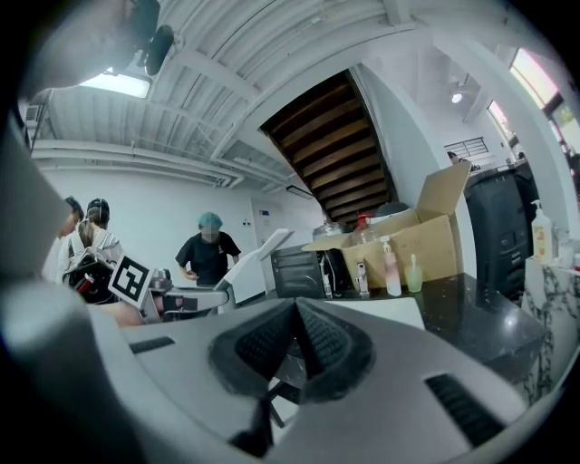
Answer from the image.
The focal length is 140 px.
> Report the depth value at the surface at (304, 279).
108.1 centimetres
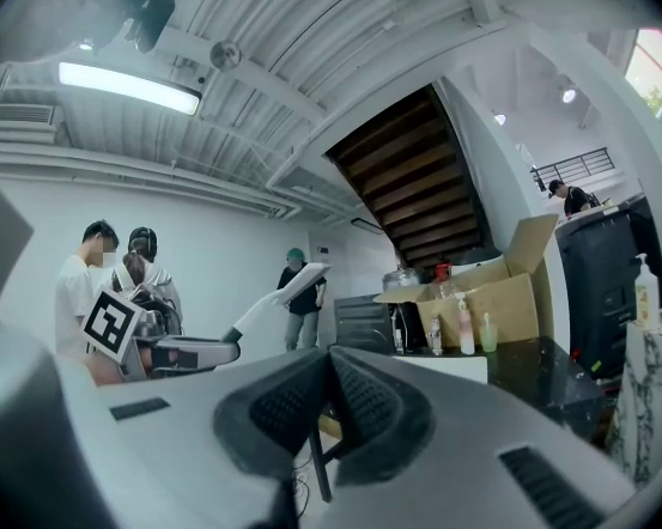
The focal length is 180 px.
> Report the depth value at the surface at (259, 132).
154.8 centimetres
